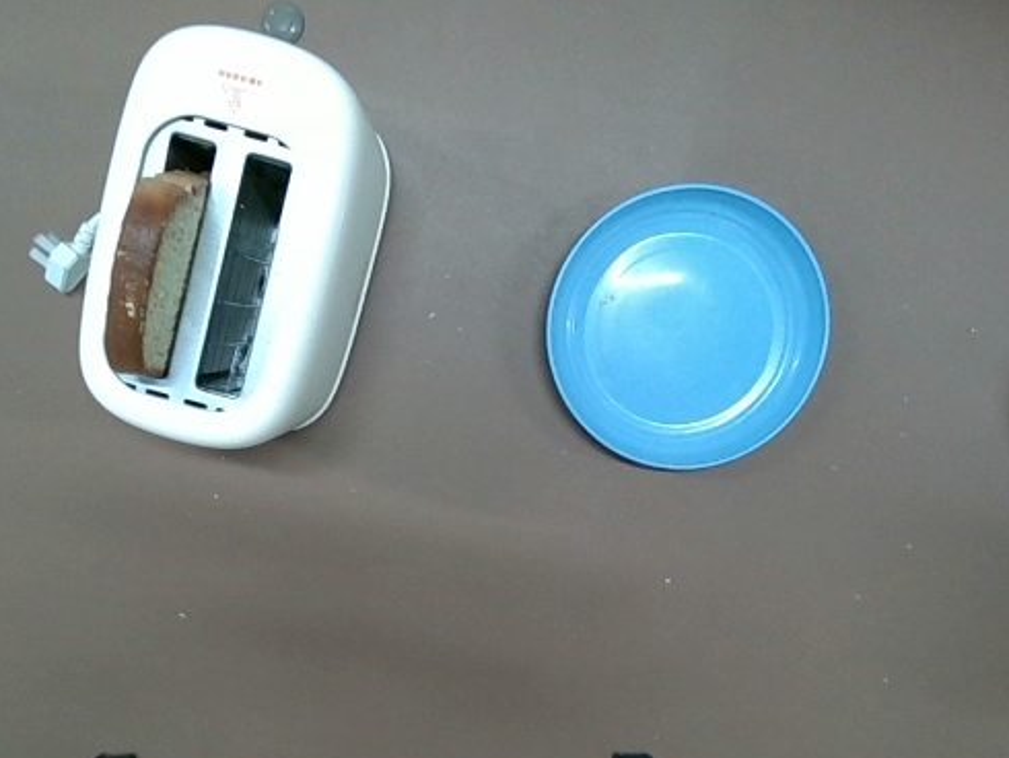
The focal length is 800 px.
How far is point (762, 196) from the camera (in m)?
0.563
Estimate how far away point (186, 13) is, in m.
0.556
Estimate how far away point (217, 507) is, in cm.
61.4
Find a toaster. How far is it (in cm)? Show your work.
Pixel: (322, 233)
Opposite edges: (184, 441), (288, 25)
Span in the image = sqrt((288 - 184)^2 + (441 - 25)^2) = 429 px
Physical span: about 23.6 cm
Depth = focal length * physical span / span in the image = 800 * 23.6 / 429 = 44.0 cm
